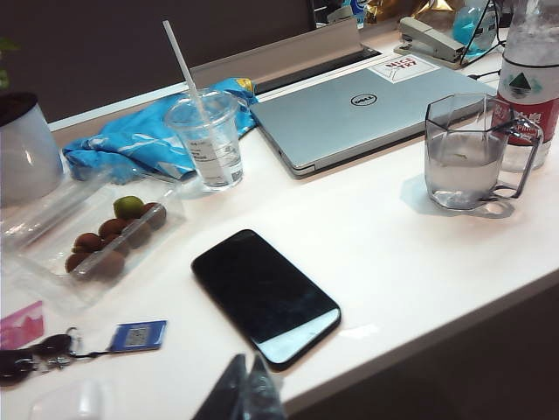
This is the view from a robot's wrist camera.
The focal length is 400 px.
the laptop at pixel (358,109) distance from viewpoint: 23.8 in
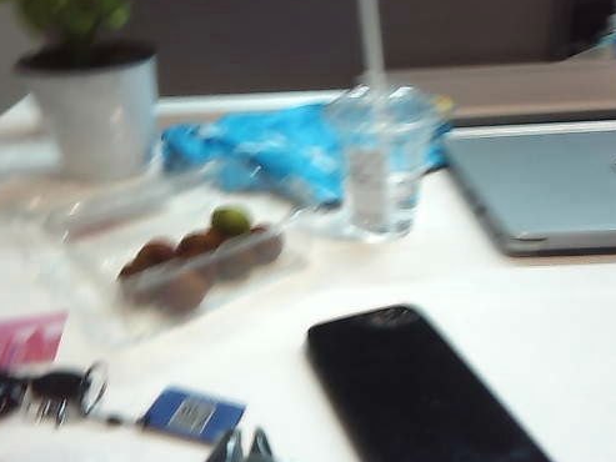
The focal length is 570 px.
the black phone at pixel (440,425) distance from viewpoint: 11.5 in
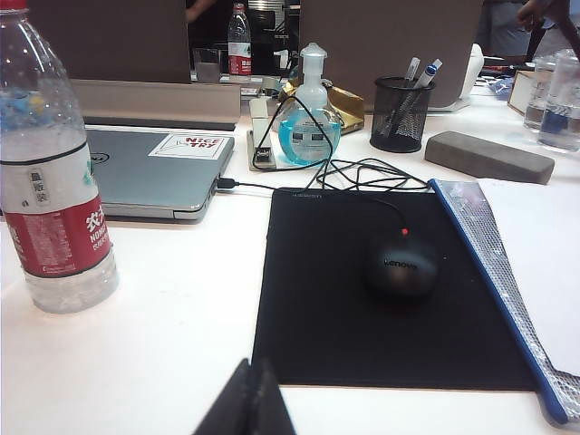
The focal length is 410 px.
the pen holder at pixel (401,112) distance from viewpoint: 24.8 in
